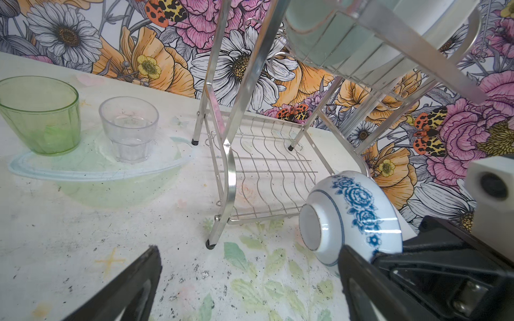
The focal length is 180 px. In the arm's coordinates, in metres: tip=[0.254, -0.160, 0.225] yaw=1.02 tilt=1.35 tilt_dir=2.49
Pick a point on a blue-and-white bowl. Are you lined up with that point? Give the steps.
Blue-and-white bowl: at (347, 214)
Where the gripper would land if lowered vertically: below the picture
Gap right in the picture ~ 0.108 m
Gap up in the picture ~ 0.058 m
Picture right, in the arm's axes = (cos(yaw), sin(yaw)) = (cos(1.02), sin(1.02)) = (0.523, 0.852)
Picture up, in the arm's axes = (-sin(yaw), cos(yaw)) = (-0.852, 0.523)
Move = gap right * picture right + gap up * picture up = 0.108 * (0.523, 0.852) + 0.058 * (-0.852, 0.523) = (0.007, 0.122) m
Target = tip + move = (0.254, -0.160) + (0.007, 0.122) = (0.261, -0.038) m
Distance to move = sqrt(0.007**2 + 0.122**2) = 0.122 m
Lined up (within 0.02 m)? 0.122 >= 0.02, so no
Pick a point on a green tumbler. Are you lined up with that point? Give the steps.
Green tumbler: at (40, 111)
Where the gripper would land if lowered vertically: below the picture
Gap right in the picture ~ -0.244 m
Gap up in the picture ~ 0.178 m
Picture right, in the arm's axes = (cos(yaw), sin(yaw)) = (cos(1.02), sin(1.02)) = (0.523, 0.852)
Picture up, in the arm's axes = (-sin(yaw), cos(yaw)) = (-0.852, 0.523)
Move = gap right * picture right + gap up * picture up = -0.244 * (0.523, 0.852) + 0.178 * (-0.852, 0.523) = (-0.279, -0.115) m
Target = tip + move = (0.254, -0.160) + (-0.279, -0.115) = (-0.025, -0.275) m
Distance to move = sqrt((-0.279)**2 + (-0.115)**2) = 0.302 m
Lined up (within 0.02 m)? 0.302 >= 0.02, so no
